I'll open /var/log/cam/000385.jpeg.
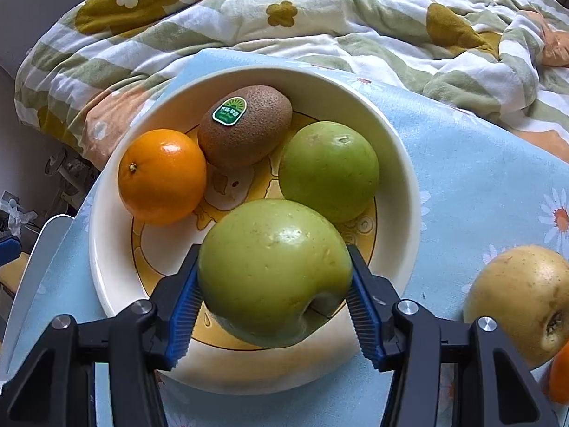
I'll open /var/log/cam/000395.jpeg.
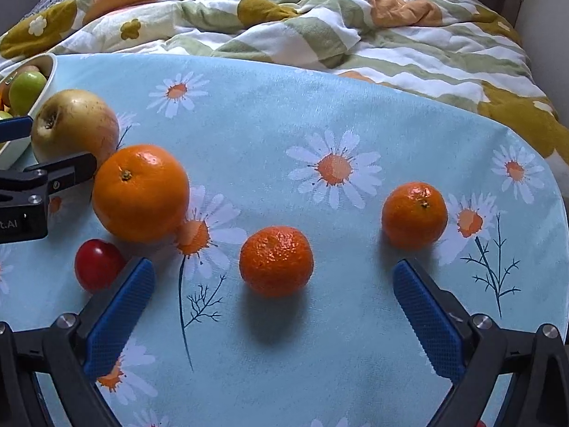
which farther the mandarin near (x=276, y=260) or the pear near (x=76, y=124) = pear
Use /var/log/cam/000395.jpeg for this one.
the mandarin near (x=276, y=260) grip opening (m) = 0.034
